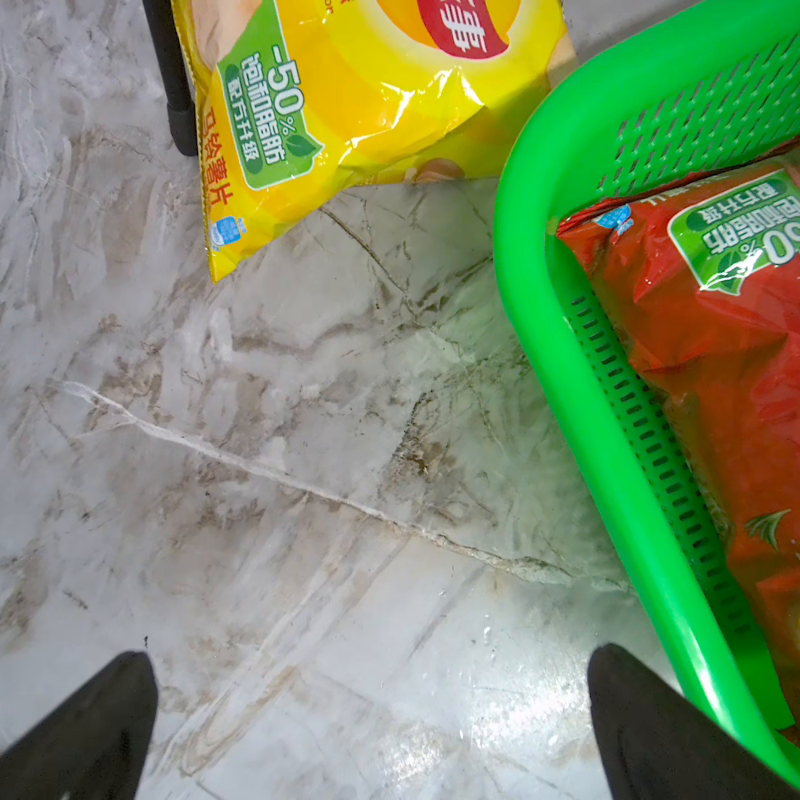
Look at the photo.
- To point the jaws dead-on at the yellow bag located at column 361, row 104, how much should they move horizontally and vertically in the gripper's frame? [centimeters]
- left 0.3 centimeters; up 11.2 centimeters
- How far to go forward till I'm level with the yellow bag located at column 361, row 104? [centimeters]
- around 15.4 centimeters
